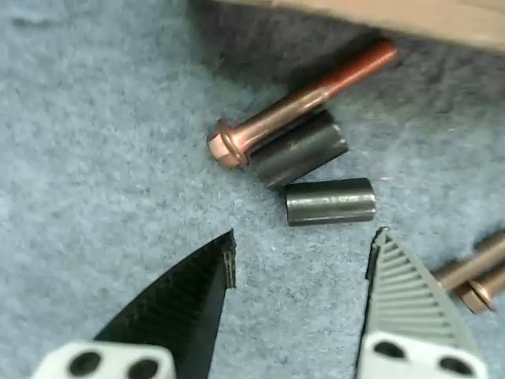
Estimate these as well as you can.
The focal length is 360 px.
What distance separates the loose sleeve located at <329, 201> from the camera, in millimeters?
Close to 141 millimeters.
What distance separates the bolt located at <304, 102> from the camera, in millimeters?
Close to 129 millimeters.
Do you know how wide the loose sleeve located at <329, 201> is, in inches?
I'd say 0.7 inches.
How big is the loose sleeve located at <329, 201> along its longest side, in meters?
0.034 meters, roughly.
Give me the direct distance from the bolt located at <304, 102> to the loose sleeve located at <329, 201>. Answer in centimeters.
About 4.0 centimeters apart.
